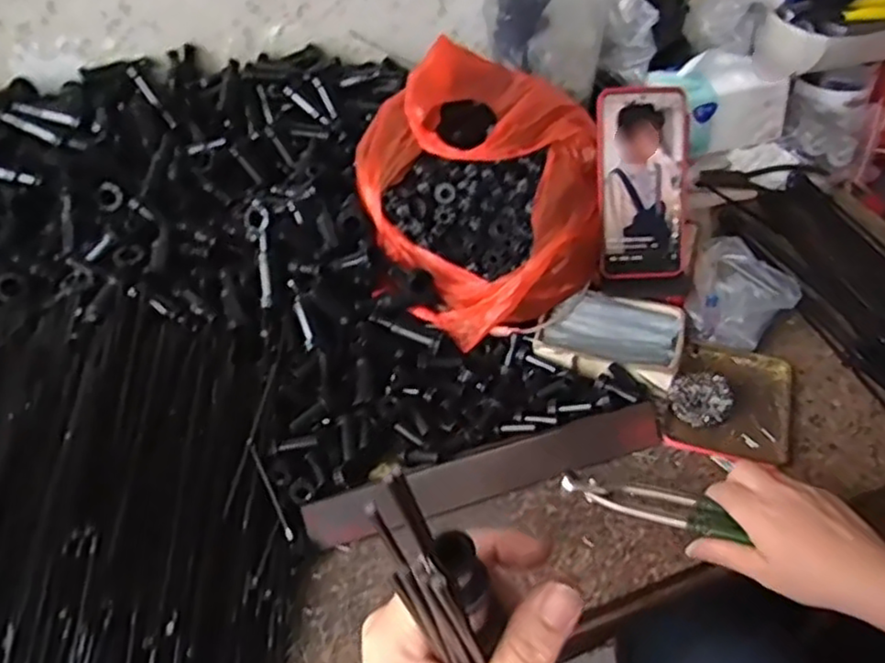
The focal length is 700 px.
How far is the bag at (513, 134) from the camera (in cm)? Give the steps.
Edges: (461, 45), (463, 353)
True size parallel to the image plane ≈ 27.8 cm
Size in pixels = sqrt((463 - 461)^2 + (353 - 45)^2) = 308 px
Depth = focal length * true size / size in pixels = 700 * 27.8 / 308 = 63.2 cm
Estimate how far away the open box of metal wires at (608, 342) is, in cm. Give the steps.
Edges: (536, 333), (680, 361)
True size parallel to the image plane ≈ 13.4 cm
Size in pixels = sqrt((680 - 536)^2 + (361 - 333)^2) = 147 px
Depth = focal length * true size / size in pixels = 700 * 13.4 / 147 = 63.8 cm
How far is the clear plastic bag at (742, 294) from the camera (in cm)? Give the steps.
Edges: (704, 246), (792, 309)
True size parallel to the image plane ≈ 10.3 cm
Size in pixels = sqrt((792 - 704)^2 + (309 - 246)^2) = 108 px
Depth = focal length * true size / size in pixels = 700 * 10.3 / 108 = 66.8 cm
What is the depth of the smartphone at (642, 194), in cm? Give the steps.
Edges: (642, 86), (644, 278)
True size parallel to the image plane ≈ 17.1 cm
Size in pixels = sqrt((644 - 642)^2 + (278 - 86)^2) = 192 px
Depth = focal length * true size / size in pixels = 700 * 17.1 / 192 = 62.3 cm
